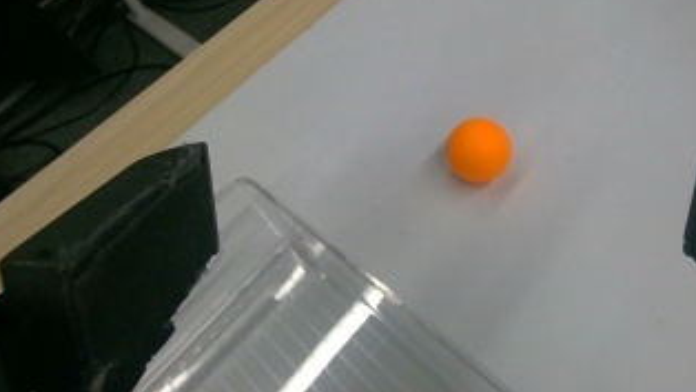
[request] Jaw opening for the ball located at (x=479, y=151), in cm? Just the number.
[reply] 4
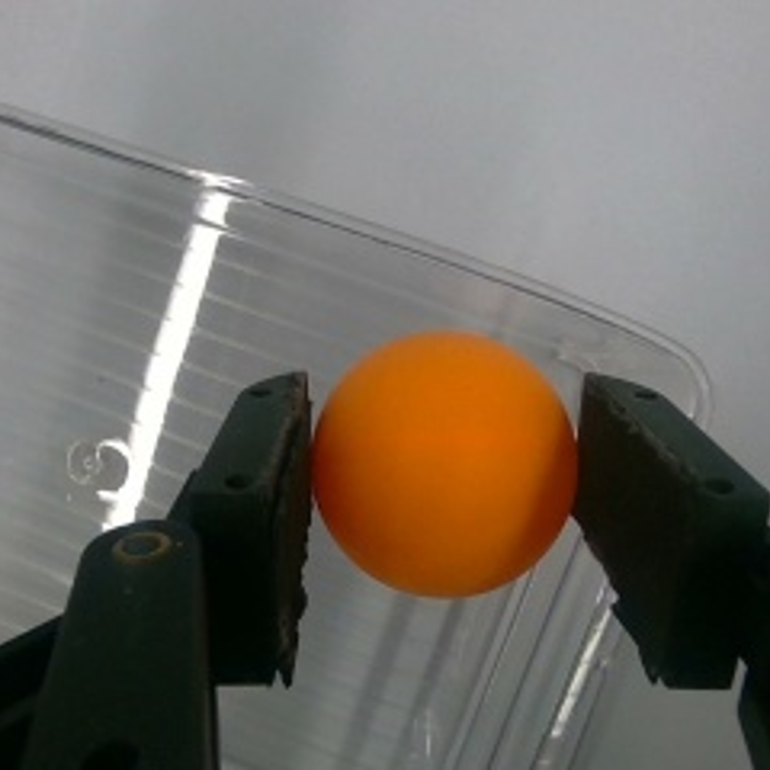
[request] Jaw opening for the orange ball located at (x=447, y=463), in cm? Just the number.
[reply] 3
